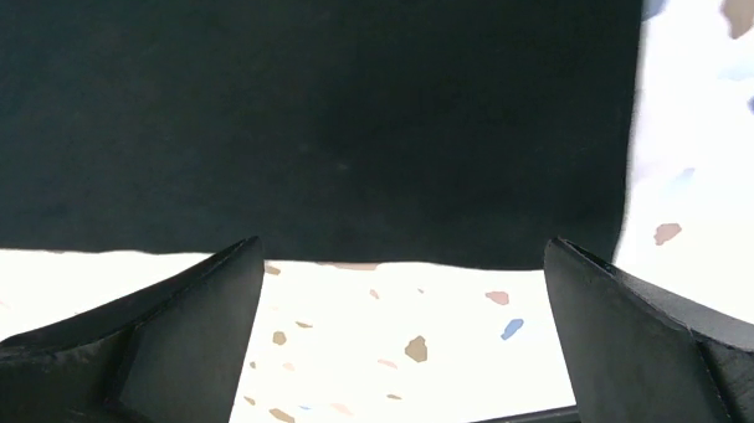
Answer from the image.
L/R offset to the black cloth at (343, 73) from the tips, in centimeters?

left: 1.8

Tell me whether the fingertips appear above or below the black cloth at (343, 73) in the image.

below

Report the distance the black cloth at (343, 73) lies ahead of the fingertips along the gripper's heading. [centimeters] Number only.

4.3

